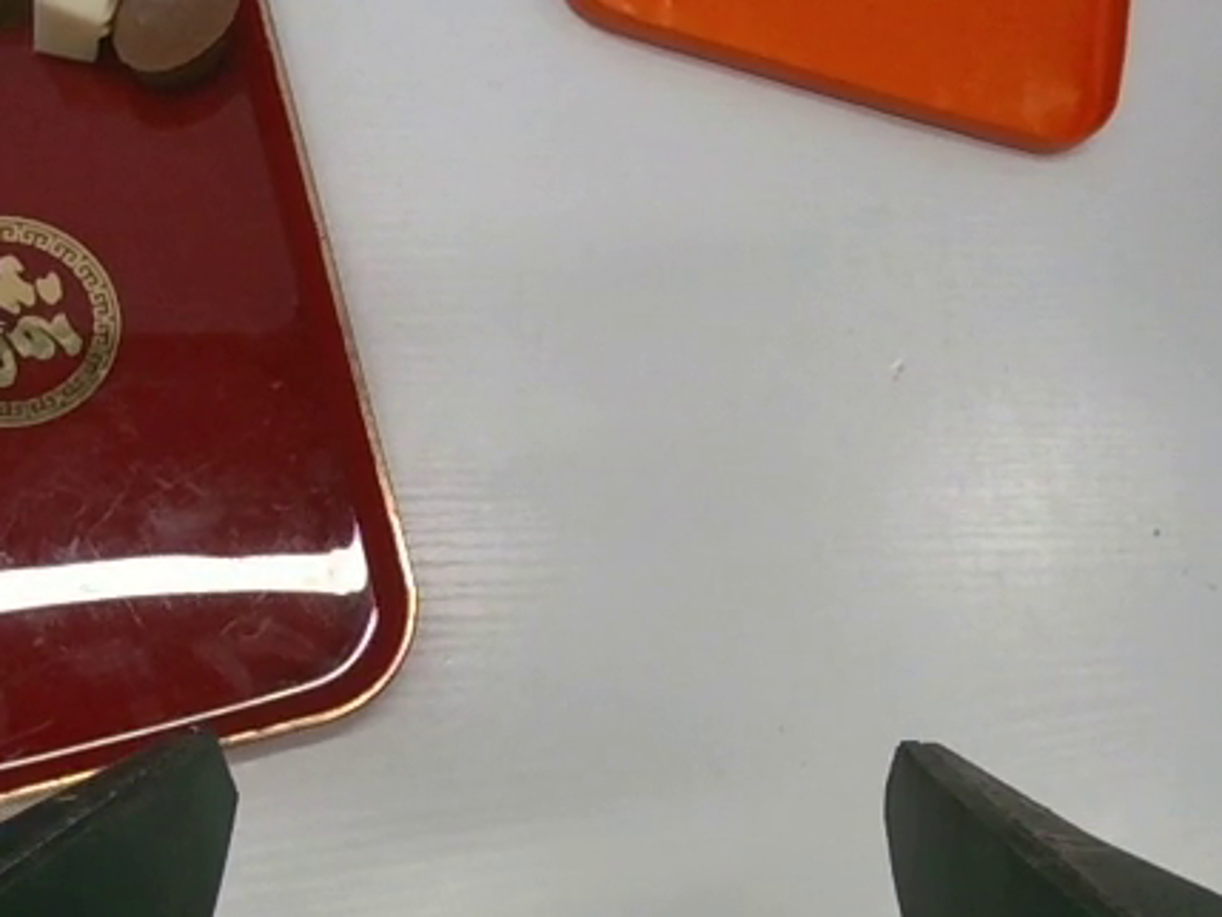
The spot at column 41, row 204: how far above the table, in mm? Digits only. 0
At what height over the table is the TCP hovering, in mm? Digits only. 183
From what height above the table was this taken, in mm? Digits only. 330
